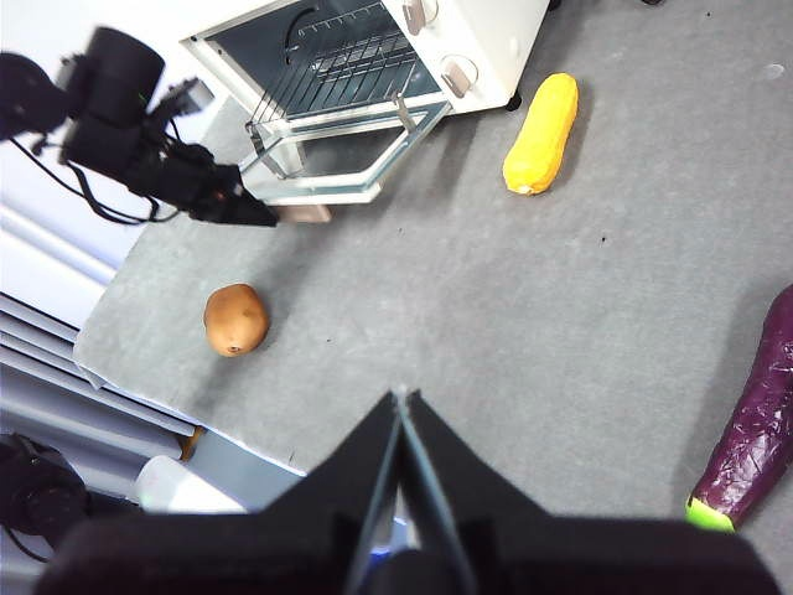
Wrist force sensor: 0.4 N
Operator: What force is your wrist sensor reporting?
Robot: My wrist force sensor reads 0.4 N.
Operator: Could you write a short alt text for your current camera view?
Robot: Toy-like produce and an open toaster oven on a grey table, seen past a dark gripper.
Operator: Determine the axial distance between the fingertips and the yellow bumpy vegetable at pixel (x=543, y=133).
Robot: 38.3 cm.
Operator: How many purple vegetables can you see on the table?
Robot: Just one.
Operator: Q: in the end effector's frame, how should the end effector translate to align with the yellow bumpy vegetable at pixel (x=543, y=133)?
Robot: Right: 11.9 cm, up: 2.9 cm.
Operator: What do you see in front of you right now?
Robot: A grey tabletop holds a white toaster oven with its door open, along with a yellow squash-like vegetable, a purple eggplant-like one and a round brown item, while a dark robot arm reaches in from the left.
Operator: to get to the cream-white oven at pixel (x=485, y=37), which way does the gripper go and how far on each axis
Robot: Right: 7.0 cm, up: 10.5 cm, forward: 42.2 cm.
